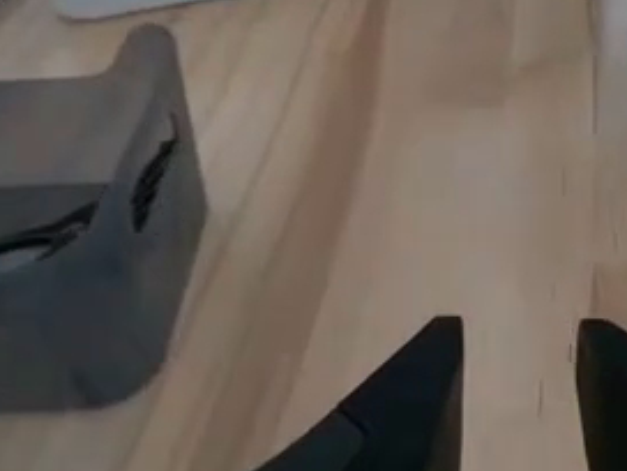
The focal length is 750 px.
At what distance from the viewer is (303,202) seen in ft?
1.159

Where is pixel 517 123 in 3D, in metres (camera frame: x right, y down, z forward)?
(0.103, -0.057, 0.367)

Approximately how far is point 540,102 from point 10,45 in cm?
32.2

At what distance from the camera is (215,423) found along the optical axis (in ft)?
0.920

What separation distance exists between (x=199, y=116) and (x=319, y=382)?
18.4cm

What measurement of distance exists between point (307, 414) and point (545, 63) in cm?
24.0

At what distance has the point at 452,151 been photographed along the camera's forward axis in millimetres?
361

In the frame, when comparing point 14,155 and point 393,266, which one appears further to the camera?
point 14,155

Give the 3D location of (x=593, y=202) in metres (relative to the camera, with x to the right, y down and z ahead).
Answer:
(0.126, -0.015, 0.321)

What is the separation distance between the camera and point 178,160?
0.320m

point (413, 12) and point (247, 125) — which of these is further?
point (413, 12)

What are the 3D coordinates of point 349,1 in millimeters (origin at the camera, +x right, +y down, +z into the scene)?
(24, -148, 474)

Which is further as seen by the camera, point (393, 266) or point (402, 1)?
point (402, 1)

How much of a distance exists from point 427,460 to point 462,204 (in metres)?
0.276

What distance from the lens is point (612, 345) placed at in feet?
0.294

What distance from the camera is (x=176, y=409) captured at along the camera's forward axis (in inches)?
11.35

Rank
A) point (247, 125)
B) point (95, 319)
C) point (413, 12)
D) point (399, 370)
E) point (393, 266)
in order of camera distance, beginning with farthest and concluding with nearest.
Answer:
1. point (413, 12)
2. point (247, 125)
3. point (393, 266)
4. point (95, 319)
5. point (399, 370)

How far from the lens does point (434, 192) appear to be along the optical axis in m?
0.343

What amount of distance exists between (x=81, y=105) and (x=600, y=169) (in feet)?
0.773

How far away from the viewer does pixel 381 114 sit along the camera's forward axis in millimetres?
390

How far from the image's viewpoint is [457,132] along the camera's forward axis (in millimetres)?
370

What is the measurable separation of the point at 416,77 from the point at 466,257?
5.34 inches

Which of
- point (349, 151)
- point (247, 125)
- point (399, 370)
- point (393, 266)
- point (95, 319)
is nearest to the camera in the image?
point (399, 370)
